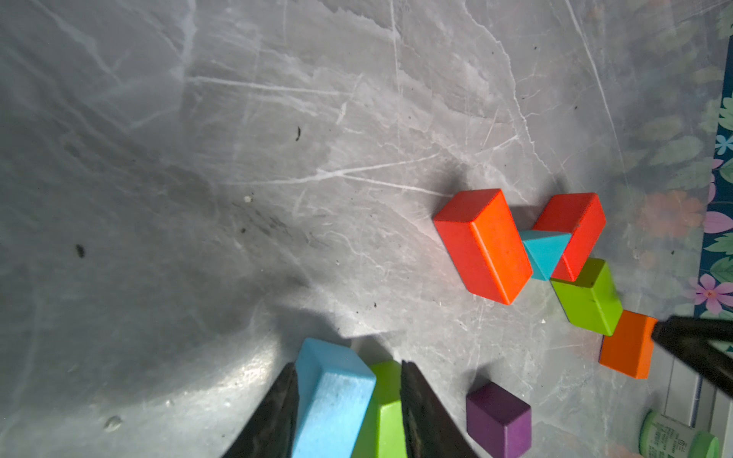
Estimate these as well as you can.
Relative to the camera, the light blue bar at (333, 400) sits at a depth of 0.101 meters.
Measured from the camera, the point at (218, 171) is 0.106 meters away.
From the viewpoint of this photo, the point at (373, 399) is 0.120 meters away.
The distance between the lens and the point at (567, 258) is 0.179 meters.
Measured from the camera, the point at (79, 360) is 0.091 meters away.
